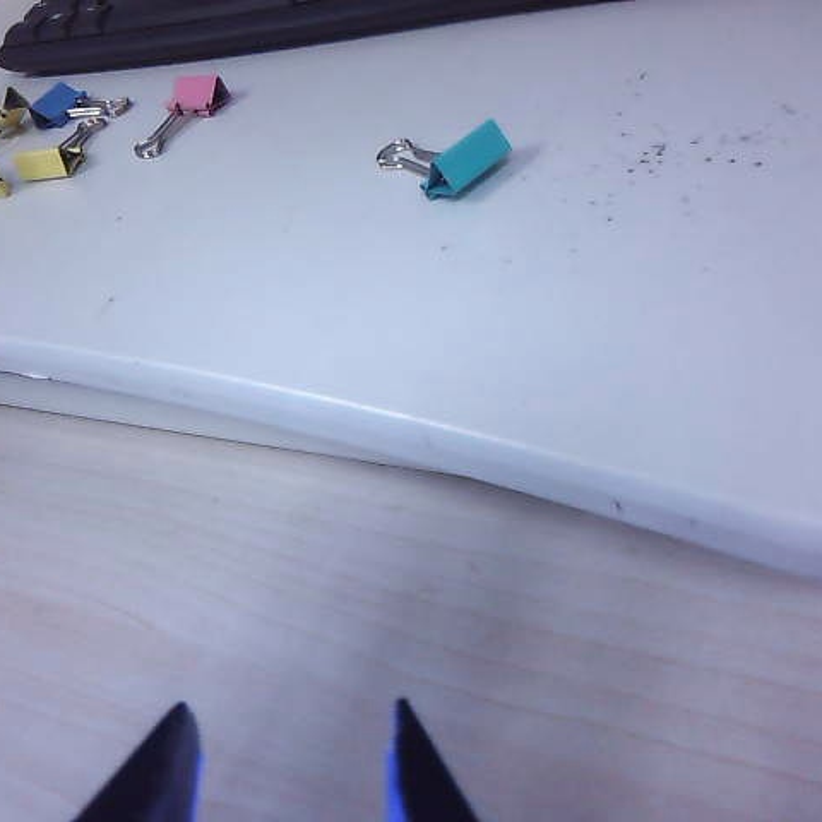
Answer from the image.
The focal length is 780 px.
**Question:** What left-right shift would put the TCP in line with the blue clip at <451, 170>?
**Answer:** Right by 29 mm.

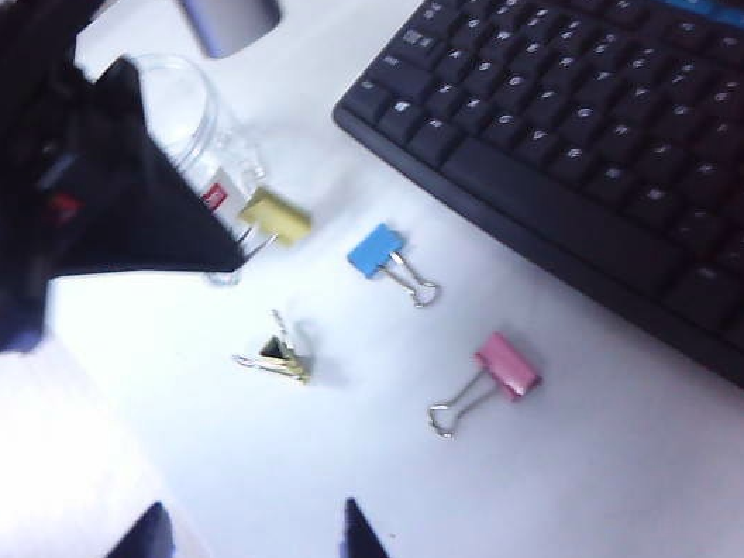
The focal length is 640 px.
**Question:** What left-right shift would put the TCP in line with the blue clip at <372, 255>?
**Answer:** Right by 31 mm.

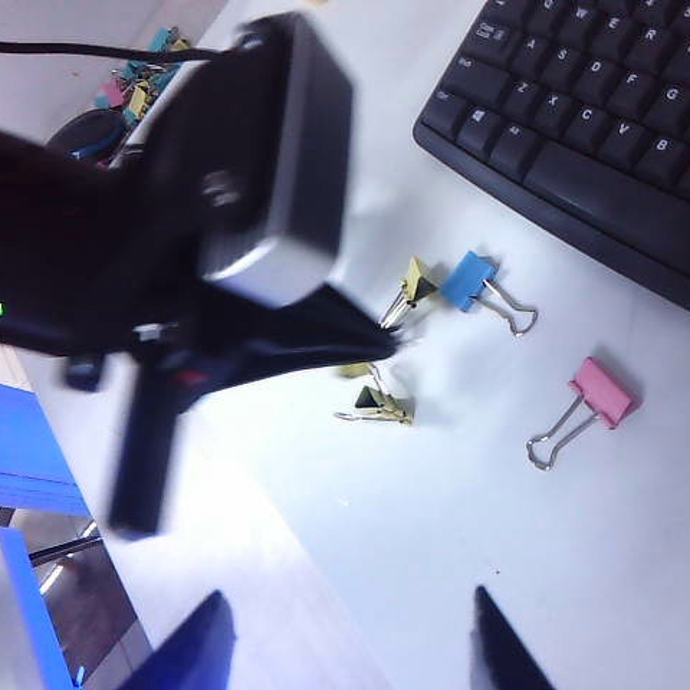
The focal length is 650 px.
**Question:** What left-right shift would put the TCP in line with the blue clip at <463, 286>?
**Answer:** Right by 26 mm.

